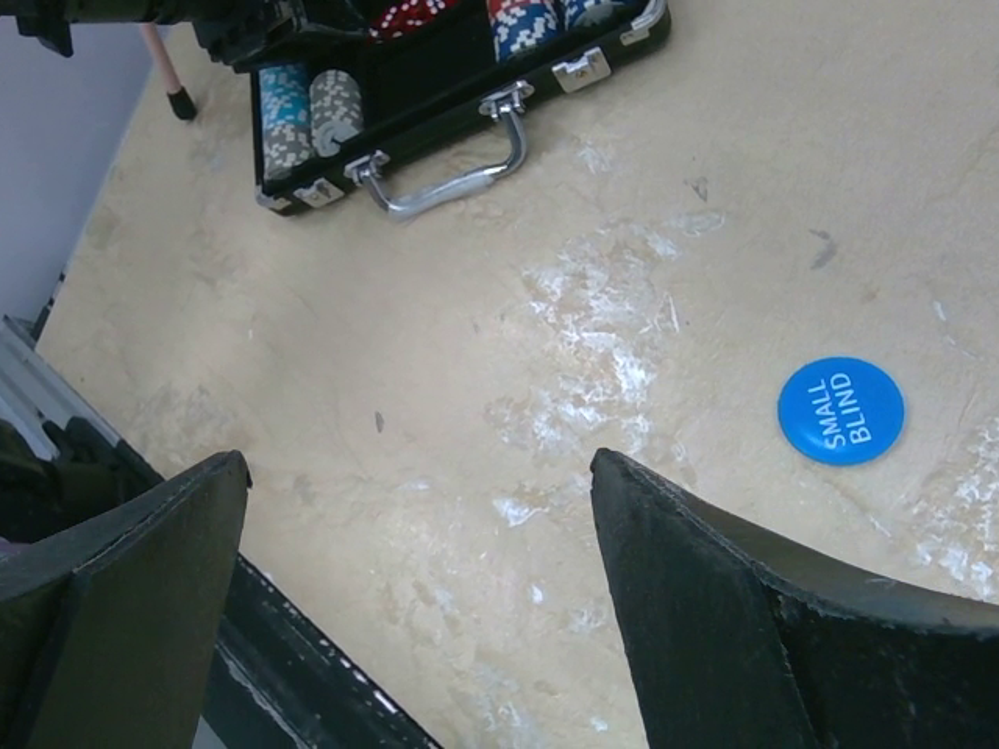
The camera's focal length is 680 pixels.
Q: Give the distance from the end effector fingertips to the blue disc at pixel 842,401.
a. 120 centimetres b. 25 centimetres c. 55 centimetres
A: b
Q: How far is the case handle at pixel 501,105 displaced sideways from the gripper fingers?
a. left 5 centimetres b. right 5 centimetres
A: b
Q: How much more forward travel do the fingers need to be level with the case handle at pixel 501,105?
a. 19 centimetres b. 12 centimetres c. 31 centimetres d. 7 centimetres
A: c
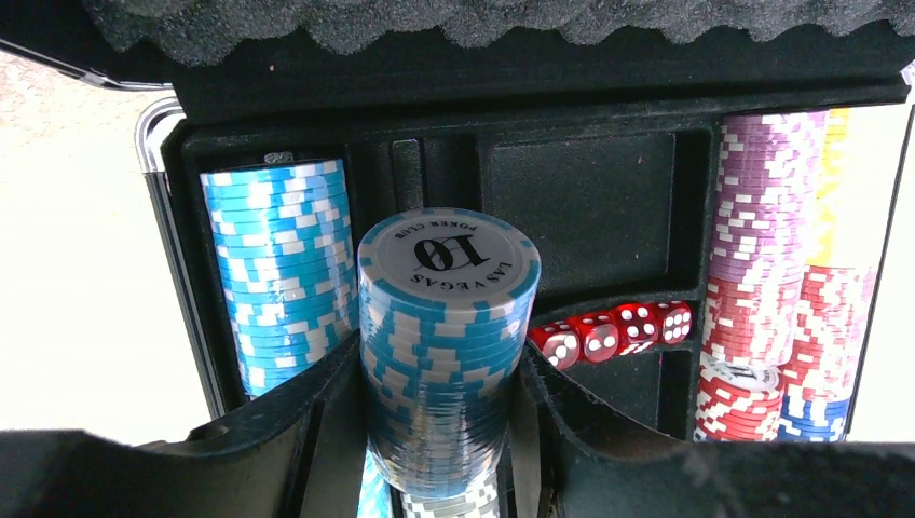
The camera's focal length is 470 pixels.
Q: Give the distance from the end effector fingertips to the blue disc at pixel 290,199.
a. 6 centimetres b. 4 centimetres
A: a
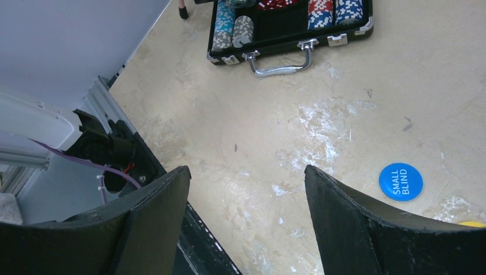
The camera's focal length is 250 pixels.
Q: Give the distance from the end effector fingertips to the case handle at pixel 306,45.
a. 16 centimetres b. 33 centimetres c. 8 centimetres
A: b
